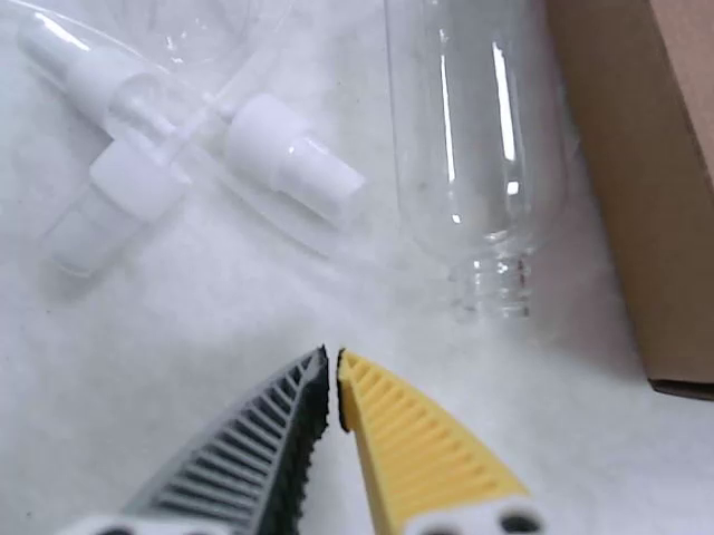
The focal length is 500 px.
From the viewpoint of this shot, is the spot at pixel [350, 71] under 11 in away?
Yes

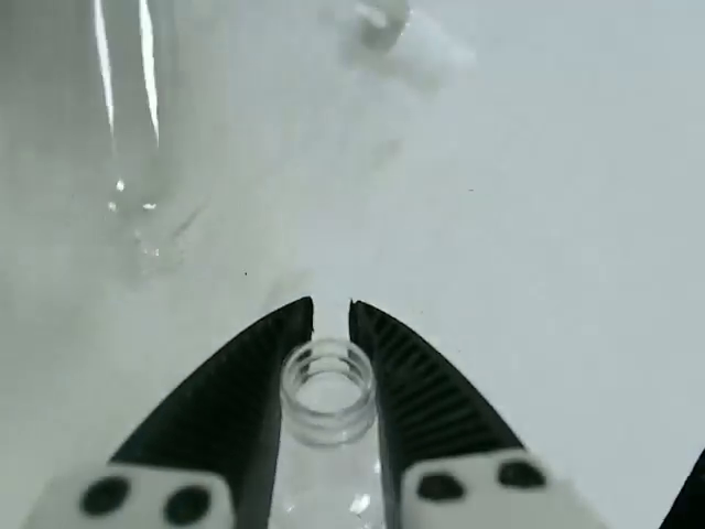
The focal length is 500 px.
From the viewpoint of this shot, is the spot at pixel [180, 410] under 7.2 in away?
Yes

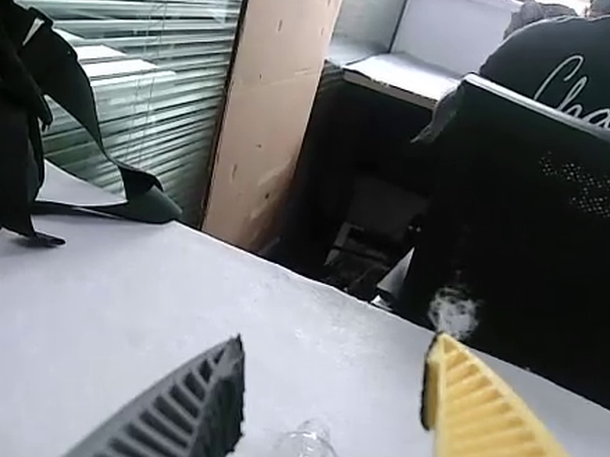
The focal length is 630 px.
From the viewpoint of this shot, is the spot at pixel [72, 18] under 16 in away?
No

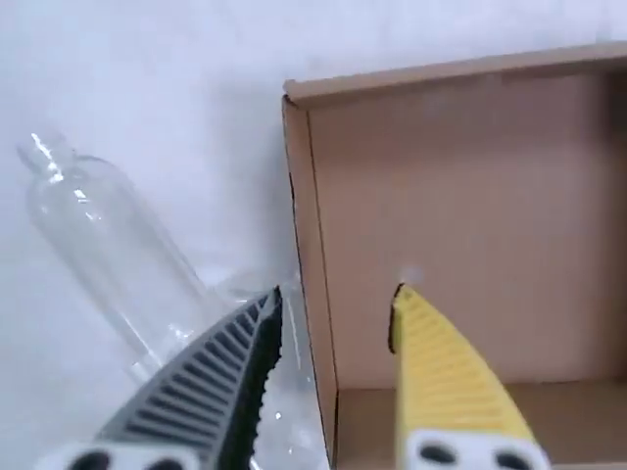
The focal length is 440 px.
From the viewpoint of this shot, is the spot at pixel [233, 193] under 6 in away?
No

